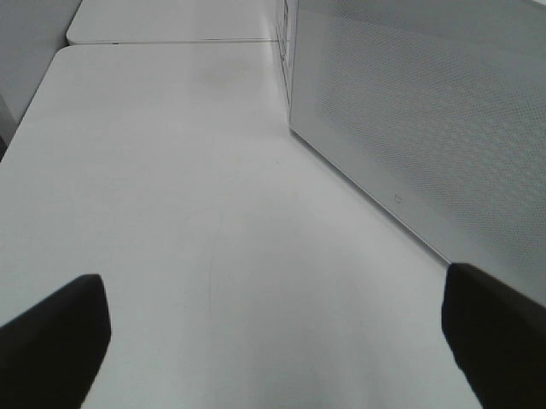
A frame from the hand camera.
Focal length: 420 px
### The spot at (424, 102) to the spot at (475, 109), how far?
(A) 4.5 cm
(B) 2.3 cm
(A)

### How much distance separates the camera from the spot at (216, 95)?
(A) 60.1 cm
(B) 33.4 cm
(A)

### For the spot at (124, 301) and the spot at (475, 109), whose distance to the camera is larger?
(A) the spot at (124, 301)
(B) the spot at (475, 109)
(A)

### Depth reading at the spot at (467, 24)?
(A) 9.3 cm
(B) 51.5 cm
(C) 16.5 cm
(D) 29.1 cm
(D)

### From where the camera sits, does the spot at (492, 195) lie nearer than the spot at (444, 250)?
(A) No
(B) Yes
(B)

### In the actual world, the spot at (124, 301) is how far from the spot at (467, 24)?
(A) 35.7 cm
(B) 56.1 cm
(A)

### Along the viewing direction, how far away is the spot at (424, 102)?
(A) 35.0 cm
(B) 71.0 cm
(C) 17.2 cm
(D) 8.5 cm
(A)

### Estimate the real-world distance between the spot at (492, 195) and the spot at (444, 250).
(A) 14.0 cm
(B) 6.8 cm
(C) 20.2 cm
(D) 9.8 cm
(D)

